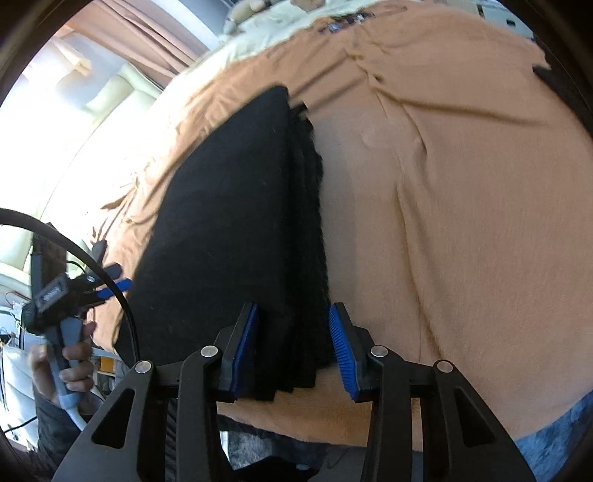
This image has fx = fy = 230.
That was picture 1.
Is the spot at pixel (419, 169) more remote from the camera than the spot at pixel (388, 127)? no
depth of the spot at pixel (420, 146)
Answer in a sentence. The depth of the spot at pixel (420, 146) is 182 millimetres.
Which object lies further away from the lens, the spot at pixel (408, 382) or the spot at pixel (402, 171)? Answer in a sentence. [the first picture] Of the spot at pixel (408, 382) and the spot at pixel (402, 171), the one sitting further away is the spot at pixel (402, 171).
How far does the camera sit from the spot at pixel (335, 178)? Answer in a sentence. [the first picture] The spot at pixel (335, 178) lies at roughly 210 millimetres from the camera.
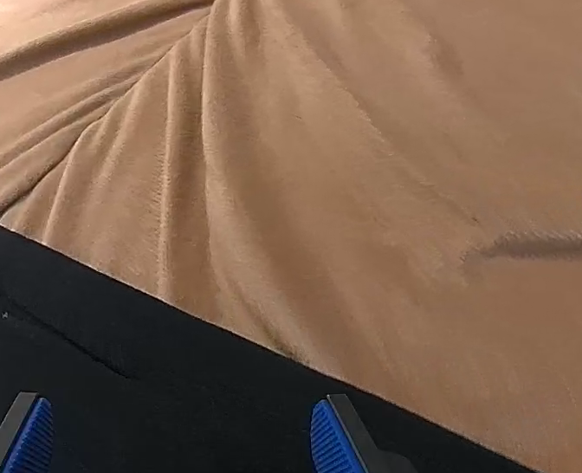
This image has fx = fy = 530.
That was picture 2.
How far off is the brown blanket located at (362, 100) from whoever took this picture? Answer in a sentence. The estimated depth of the brown blanket located at (362, 100) from the camera is 269 millimetres.
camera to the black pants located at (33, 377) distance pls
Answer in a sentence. Measured from the camera, the black pants located at (33, 377) are 212 millimetres away.
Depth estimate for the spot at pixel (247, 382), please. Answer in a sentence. The distance from the camera to the spot at pixel (247, 382) is 196 millimetres.
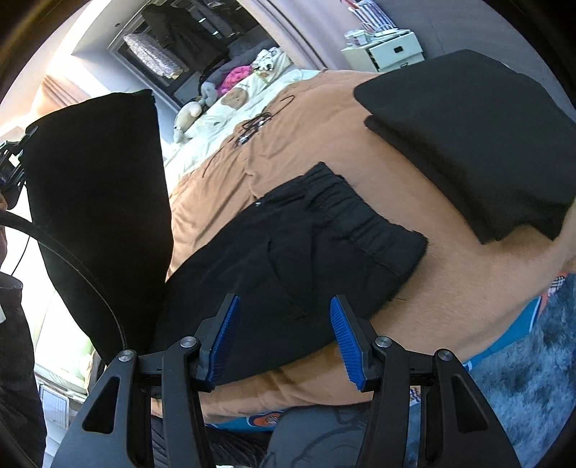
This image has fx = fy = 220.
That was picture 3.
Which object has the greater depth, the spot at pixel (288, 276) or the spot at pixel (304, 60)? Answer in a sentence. Of the spot at pixel (288, 276) and the spot at pixel (304, 60), the more remote from the camera is the spot at pixel (304, 60).
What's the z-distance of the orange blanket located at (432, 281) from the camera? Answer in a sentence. Looking through the camera, the orange blanket located at (432, 281) is about 182 millimetres away.
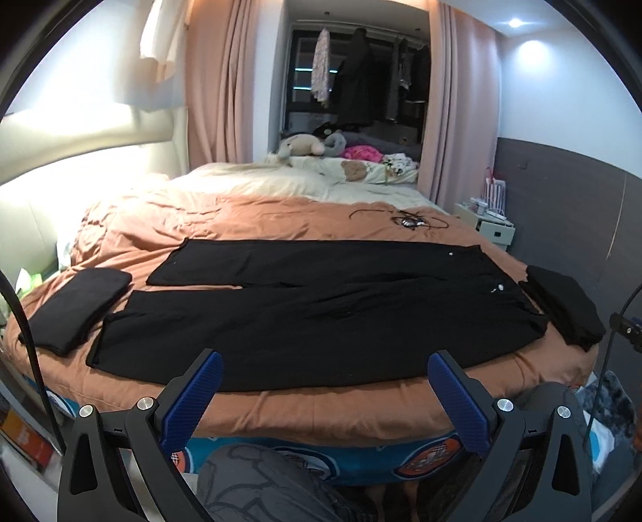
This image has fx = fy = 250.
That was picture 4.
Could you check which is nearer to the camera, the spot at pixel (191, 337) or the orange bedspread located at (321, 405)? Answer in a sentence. The nearer to the camera, of the spot at pixel (191, 337) and the orange bedspread located at (321, 405), is the orange bedspread located at (321, 405).
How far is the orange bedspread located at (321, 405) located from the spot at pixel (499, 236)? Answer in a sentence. Measured point to point, the orange bedspread located at (321, 405) and the spot at pixel (499, 236) are 1764 millimetres apart.
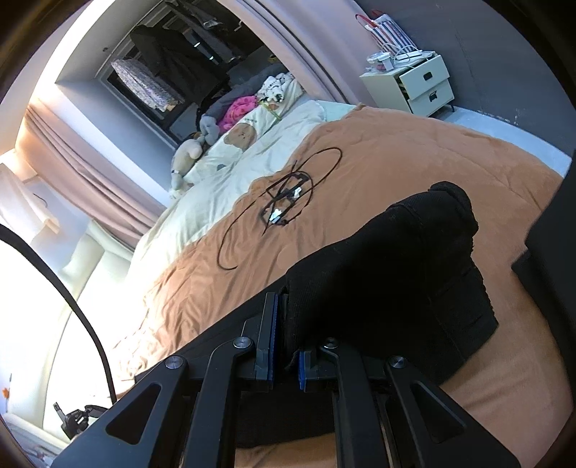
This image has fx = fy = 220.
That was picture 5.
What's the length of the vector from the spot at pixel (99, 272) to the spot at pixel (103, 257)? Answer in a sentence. As the crow flies, the spot at pixel (99, 272) to the spot at pixel (103, 257) is 132 millimetres.
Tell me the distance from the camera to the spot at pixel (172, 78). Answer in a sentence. From the viewpoint of this photo, the spot at pixel (172, 78) is 1105 millimetres away.
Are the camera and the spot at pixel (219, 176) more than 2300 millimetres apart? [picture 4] no
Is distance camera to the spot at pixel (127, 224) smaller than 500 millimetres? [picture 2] yes
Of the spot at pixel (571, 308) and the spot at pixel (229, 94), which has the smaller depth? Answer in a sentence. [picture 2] Depth-wise, of the spot at pixel (571, 308) and the spot at pixel (229, 94), the nearer is the spot at pixel (571, 308).
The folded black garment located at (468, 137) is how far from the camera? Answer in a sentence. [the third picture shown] The camera sees the folded black garment located at (468, 137) at a depth of 159 millimetres.
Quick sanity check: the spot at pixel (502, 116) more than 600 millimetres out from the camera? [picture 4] yes
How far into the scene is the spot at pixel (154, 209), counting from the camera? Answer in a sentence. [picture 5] The distance between the lens and the spot at pixel (154, 209) is 1365 millimetres.
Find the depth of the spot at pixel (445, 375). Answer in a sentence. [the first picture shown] The distance from the camera to the spot at pixel (445, 375) is 62 millimetres.
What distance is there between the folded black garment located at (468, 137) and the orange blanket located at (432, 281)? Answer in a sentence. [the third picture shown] The distance from the folded black garment located at (468, 137) to the orange blanket located at (432, 281) is 154 millimetres.
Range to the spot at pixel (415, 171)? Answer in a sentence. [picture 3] The depth of the spot at pixel (415, 171) is 251 millimetres.
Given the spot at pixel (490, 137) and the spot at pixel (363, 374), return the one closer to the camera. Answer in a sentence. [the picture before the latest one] Looking at the spot at pixel (490, 137) and the spot at pixel (363, 374), the camera sits closer to the spot at pixel (363, 374).
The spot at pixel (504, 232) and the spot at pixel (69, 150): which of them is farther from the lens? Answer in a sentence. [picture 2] Of the spot at pixel (504, 232) and the spot at pixel (69, 150), the one with the larger depth is the spot at pixel (69, 150).
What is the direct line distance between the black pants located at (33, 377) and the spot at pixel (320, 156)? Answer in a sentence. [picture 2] The spot at pixel (320, 156) lies at a distance from the black pants located at (33, 377) of about 160 millimetres.
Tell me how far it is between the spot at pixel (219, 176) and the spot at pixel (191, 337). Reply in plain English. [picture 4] Straight-line distance, the spot at pixel (219, 176) to the spot at pixel (191, 337): 1122 millimetres.
